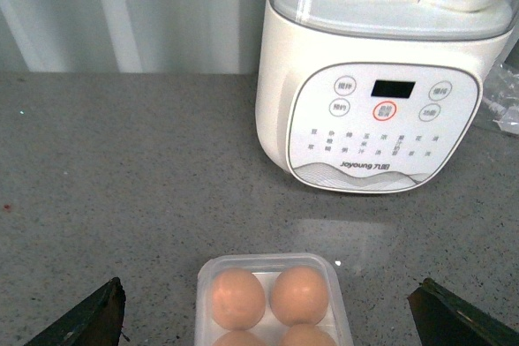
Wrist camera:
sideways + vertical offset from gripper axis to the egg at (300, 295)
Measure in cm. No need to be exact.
3cm to the right and 10cm down.

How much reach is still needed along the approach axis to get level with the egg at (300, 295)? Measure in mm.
~104mm.

